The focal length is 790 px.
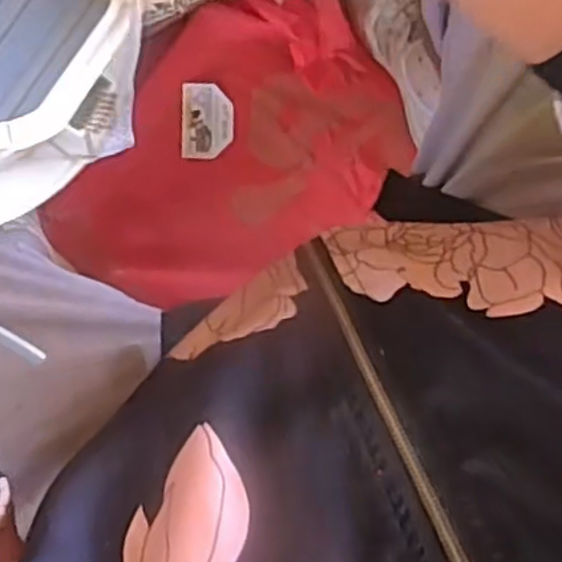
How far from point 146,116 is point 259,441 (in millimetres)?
628

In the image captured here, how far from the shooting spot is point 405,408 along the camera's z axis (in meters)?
0.270

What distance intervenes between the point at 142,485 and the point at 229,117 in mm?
633

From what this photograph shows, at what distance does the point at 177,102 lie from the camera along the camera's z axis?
84.8 centimetres

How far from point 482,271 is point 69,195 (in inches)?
23.67

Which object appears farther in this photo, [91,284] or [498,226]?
[91,284]

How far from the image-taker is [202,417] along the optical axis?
289 mm

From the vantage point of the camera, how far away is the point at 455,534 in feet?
0.736

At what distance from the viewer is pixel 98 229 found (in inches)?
33.17

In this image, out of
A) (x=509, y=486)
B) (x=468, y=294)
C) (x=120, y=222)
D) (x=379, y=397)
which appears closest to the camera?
(x=509, y=486)

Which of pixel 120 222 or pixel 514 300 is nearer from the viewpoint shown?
pixel 514 300

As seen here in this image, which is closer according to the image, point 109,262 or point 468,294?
point 468,294

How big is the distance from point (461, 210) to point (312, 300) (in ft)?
0.591

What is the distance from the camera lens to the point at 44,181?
0.986 ft

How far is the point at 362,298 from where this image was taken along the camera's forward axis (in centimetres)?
32.1

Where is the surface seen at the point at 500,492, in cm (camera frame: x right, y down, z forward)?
(6.3, 6.0, 22.8)

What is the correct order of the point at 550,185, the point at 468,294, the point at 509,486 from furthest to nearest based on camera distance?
the point at 550,185, the point at 468,294, the point at 509,486

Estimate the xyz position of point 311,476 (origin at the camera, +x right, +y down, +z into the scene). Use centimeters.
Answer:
(1.0, 6.4, 26.0)

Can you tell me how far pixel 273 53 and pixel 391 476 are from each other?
0.669 meters

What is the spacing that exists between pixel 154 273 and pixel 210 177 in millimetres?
120

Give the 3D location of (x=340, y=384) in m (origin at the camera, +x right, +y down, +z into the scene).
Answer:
(0.022, 0.038, 0.288)

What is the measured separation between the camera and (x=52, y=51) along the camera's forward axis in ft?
0.794

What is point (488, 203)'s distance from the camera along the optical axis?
46.3cm
